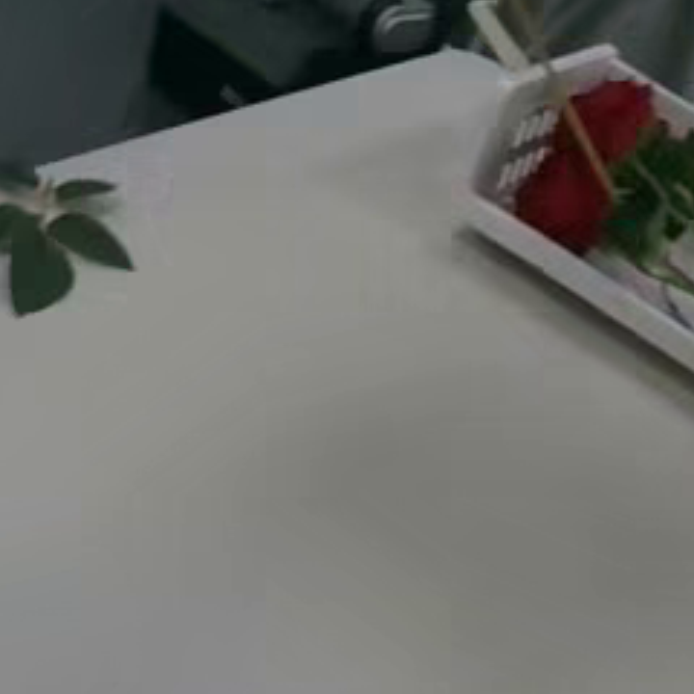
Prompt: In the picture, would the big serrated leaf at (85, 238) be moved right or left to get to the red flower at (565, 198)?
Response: right

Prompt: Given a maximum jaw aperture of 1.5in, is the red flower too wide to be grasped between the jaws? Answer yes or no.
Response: yes

